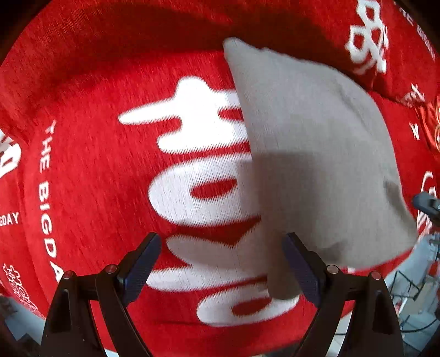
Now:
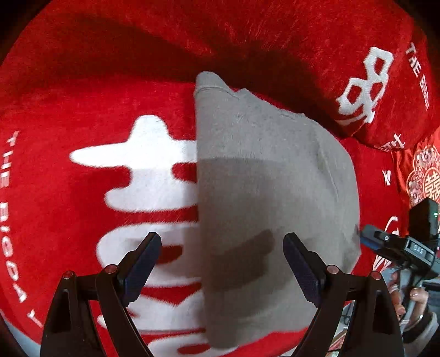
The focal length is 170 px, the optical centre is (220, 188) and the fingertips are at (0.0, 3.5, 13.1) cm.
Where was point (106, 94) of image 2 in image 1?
[145, 69]
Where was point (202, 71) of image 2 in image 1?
[227, 38]
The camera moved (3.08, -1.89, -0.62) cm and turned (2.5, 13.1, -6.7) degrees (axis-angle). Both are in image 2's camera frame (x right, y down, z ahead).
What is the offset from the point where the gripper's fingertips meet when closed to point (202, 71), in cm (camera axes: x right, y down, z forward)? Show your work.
Same point in image 1: (227, 38)
Lens distortion: too large to triangulate
Depth: about 17.5 cm
Right of the camera: about -2.3 cm
Down from the camera: about -14.6 cm
From the fingertips = (right, down, depth) - fingertips = (-2.3, -14.6, 17.5) - (0.0, 3.5, 13.1) = (-2.3, -18.1, 4.4) cm
Is that point where the fingertips would close? no
